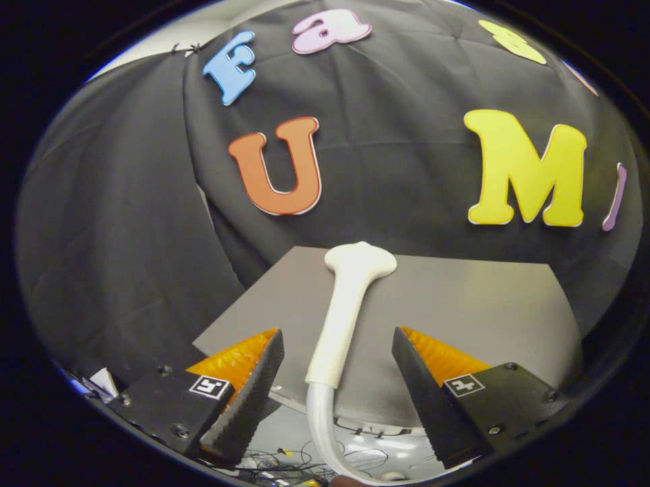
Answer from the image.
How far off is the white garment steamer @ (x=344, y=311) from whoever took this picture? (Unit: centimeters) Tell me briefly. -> Estimated at 21.3 cm.
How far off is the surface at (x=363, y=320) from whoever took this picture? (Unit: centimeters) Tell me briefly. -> Estimated at 22.8 cm.
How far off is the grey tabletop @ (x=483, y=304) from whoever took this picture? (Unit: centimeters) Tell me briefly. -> Estimated at 19.5 cm.
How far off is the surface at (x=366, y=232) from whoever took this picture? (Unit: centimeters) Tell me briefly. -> Estimated at 54.1 cm.
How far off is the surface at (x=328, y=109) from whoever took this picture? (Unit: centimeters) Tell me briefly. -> Estimated at 40.5 cm.
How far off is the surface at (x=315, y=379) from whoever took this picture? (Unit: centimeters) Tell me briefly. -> Estimated at 15.1 cm.
